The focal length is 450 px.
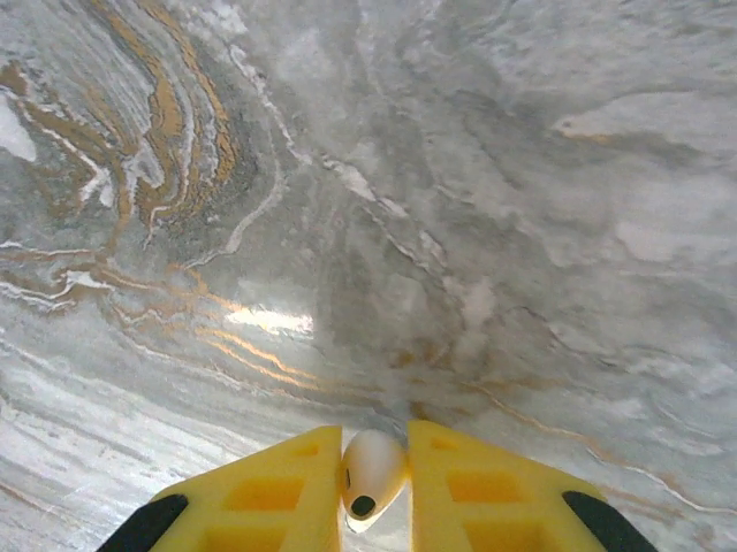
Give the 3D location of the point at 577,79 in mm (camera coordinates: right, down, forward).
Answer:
(31, -30, 68)

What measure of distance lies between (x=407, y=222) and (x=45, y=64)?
73mm

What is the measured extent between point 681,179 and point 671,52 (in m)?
0.019

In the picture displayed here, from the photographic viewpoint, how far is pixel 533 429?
0.093 meters

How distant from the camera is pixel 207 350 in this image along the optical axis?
0.100 m

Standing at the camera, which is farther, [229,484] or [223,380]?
[223,380]

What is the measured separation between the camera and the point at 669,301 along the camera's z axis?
78 millimetres

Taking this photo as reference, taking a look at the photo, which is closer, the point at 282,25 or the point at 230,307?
the point at 282,25

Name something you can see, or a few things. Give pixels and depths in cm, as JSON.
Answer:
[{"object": "white earbud", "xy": [374, 460], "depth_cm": 8.6}]

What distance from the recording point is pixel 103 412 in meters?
0.115

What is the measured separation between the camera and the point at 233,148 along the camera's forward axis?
0.268 ft

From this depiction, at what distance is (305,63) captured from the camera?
0.074 meters

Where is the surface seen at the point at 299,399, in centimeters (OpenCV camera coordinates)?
(-1.6, 2.8, 10.1)

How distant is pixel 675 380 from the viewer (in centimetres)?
8.3

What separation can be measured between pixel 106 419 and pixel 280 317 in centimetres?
6.1

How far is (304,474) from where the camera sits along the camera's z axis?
0.070 m

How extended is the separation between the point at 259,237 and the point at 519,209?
0.048 meters

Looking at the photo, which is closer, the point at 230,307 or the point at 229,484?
the point at 229,484
